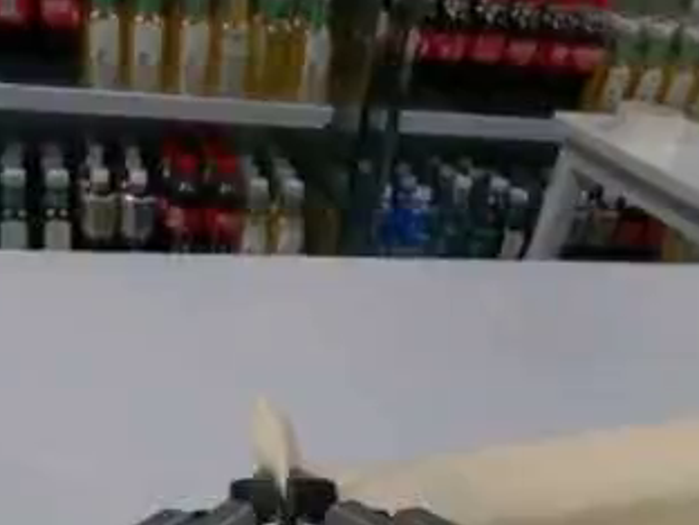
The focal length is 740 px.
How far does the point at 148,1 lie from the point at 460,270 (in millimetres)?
817

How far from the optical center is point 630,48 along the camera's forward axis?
5.021ft

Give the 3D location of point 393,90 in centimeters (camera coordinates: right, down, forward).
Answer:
(6.6, -28.2, 127.1)

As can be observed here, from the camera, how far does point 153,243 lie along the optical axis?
134.4cm

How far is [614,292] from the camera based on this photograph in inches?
25.23

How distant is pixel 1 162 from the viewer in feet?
4.05

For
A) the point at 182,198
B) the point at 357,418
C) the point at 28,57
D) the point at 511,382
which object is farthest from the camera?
the point at 182,198

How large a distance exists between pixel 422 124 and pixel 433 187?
0.19m

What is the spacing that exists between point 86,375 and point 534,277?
38.8 cm

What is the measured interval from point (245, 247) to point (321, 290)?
87.2 centimetres

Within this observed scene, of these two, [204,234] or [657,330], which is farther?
[204,234]

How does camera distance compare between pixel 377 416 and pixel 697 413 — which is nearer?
pixel 377 416

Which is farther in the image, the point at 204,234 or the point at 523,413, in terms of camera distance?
the point at 204,234

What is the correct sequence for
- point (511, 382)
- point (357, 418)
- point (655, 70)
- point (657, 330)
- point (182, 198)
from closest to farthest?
point (357, 418), point (511, 382), point (657, 330), point (182, 198), point (655, 70)

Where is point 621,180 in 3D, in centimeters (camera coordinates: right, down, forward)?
(39.9, -11.9, 118.6)

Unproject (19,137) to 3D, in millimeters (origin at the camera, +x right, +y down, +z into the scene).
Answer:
(-627, -238, 1344)

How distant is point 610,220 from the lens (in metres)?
1.61

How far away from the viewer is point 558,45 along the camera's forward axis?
1.48 metres

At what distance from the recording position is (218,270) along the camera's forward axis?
1.751 ft

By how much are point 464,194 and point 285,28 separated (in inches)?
18.86

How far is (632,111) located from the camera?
1.24m

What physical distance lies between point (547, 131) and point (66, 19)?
2.912 feet

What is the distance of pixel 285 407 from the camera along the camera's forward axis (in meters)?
0.40
